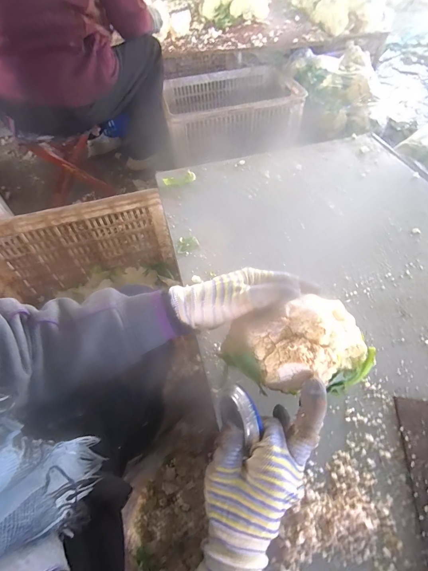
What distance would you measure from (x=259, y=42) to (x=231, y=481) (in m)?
1.487

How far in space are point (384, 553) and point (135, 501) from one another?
446 mm

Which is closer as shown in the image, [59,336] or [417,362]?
[59,336]

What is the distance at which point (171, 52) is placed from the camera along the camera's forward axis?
3.743 feet

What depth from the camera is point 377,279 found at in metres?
0.480

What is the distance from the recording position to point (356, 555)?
282 mm

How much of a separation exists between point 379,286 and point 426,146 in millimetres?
599

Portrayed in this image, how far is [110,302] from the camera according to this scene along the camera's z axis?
0.967 feet

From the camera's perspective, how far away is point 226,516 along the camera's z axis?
214 mm

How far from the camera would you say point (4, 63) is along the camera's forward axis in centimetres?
74.2

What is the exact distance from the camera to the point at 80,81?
2.760 feet

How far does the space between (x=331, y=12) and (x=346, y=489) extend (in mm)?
1882

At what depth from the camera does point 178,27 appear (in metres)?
1.278

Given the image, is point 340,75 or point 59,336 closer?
point 59,336

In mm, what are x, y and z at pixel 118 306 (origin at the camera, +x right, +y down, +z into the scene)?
(-102, 23, 297)

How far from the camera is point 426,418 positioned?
0.348 metres

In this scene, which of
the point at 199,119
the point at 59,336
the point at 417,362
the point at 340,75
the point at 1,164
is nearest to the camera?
the point at 59,336

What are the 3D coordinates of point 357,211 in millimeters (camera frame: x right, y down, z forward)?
(299, -155, 583)

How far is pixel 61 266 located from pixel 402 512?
0.852 meters

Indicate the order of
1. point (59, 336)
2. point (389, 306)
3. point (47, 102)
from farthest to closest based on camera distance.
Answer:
point (47, 102)
point (389, 306)
point (59, 336)

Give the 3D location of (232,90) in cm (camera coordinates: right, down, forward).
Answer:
(8.8, -90.8, 130.4)

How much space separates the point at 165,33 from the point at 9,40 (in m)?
0.714
